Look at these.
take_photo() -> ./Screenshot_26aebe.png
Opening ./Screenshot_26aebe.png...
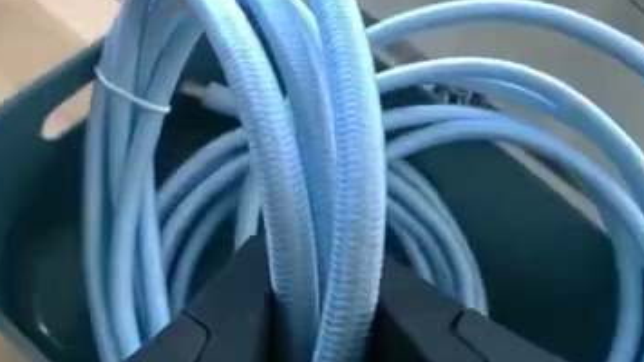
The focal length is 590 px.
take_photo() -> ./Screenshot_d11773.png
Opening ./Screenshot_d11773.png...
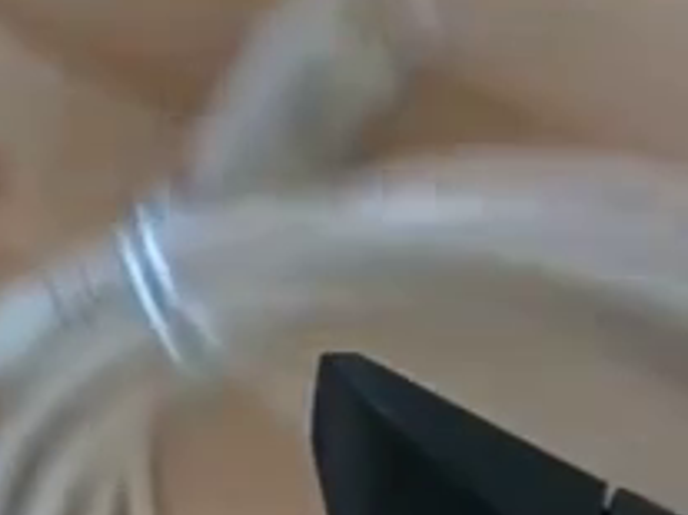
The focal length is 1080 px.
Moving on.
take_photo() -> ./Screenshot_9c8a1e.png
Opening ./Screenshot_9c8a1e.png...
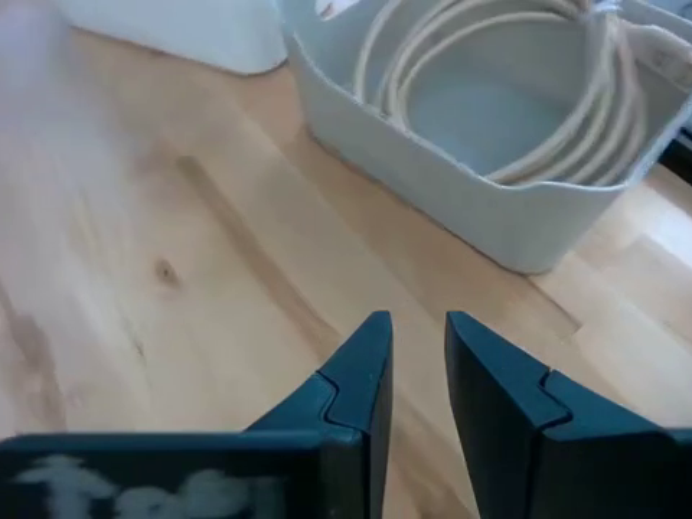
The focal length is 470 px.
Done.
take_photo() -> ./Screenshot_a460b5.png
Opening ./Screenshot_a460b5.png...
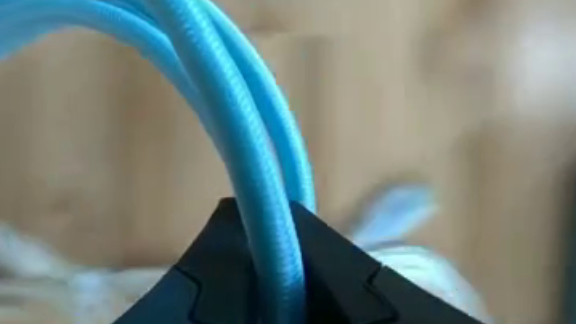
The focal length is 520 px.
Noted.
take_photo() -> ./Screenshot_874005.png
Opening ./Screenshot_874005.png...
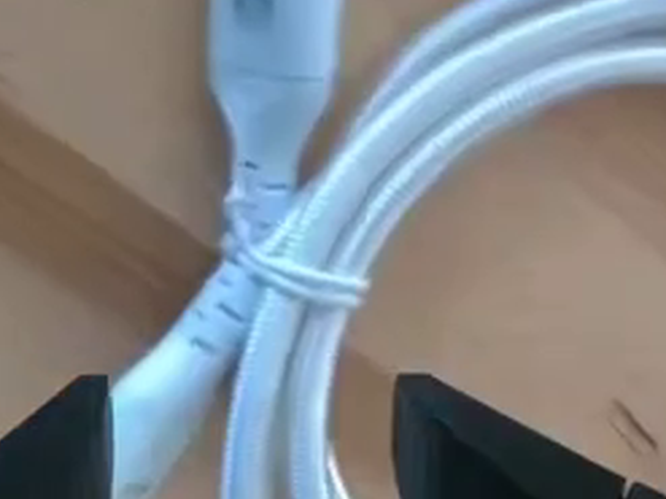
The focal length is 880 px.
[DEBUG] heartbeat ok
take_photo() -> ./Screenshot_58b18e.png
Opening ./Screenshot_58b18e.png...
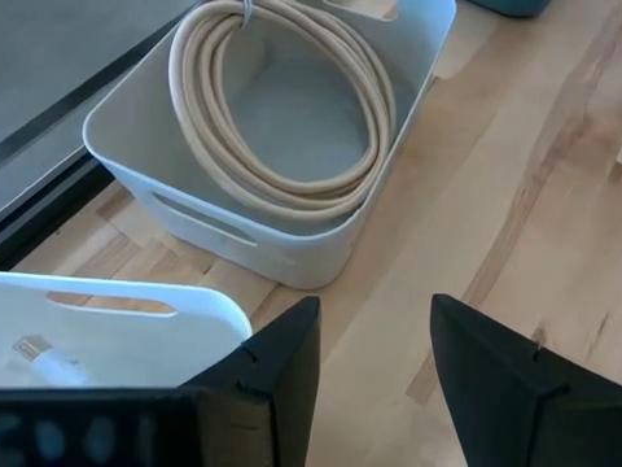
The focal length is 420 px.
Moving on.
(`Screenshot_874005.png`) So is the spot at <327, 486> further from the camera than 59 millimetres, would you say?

Yes.

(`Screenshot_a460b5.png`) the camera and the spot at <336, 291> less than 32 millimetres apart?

No.

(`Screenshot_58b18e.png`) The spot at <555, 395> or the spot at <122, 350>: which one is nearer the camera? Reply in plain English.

The spot at <555, 395> is the nearer one.

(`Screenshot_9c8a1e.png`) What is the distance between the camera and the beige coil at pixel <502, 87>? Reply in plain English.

The beige coil at pixel <502, 87> sits about 309 millimetres away.

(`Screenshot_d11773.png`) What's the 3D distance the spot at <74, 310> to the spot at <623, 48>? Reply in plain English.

roughly 85 millimetres

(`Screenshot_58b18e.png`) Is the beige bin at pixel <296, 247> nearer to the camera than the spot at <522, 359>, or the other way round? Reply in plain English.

The spot at <522, 359>.

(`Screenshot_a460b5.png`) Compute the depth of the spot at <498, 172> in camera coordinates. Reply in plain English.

Maybe 302 millimetres.

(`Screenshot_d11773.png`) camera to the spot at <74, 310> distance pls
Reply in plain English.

It's roughly 157 millimetres from the lens.

